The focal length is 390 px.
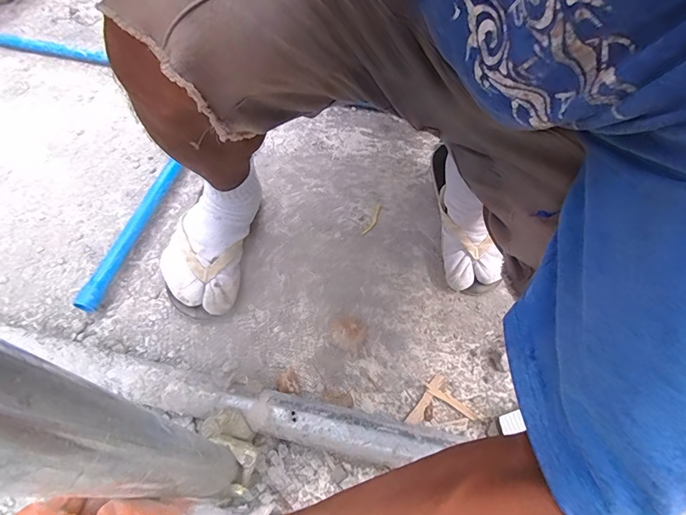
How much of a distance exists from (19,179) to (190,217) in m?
0.355

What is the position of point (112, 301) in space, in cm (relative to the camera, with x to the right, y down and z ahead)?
(-32.8, 6.2, 55.5)

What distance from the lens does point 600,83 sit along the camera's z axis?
0.167 metres

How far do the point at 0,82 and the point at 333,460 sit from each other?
965 mm

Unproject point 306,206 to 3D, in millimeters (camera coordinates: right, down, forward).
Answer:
(-62, -87, 659)

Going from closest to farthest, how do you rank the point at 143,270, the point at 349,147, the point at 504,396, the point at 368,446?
the point at 368,446 < the point at 504,396 < the point at 143,270 < the point at 349,147

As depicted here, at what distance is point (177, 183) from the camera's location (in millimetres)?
672

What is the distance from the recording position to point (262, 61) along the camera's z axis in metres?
0.227

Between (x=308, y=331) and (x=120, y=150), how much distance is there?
1.641 feet

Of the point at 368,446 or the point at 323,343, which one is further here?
the point at 323,343

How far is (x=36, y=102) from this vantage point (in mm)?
769

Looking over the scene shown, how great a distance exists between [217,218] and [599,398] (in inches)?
18.64

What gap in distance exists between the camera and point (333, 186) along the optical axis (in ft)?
2.250

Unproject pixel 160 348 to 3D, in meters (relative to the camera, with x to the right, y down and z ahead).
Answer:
(-0.245, 0.122, 0.525)

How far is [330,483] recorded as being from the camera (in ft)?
1.475

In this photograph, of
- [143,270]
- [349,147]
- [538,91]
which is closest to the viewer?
[538,91]

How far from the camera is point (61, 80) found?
31.57 inches

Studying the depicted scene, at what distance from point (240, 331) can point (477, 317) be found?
13.36 inches

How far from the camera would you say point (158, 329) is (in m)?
0.537

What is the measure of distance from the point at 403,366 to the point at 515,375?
29.6 centimetres

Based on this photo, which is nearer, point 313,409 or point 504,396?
point 313,409

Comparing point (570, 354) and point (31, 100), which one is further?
point (31, 100)

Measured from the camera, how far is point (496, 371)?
0.525m
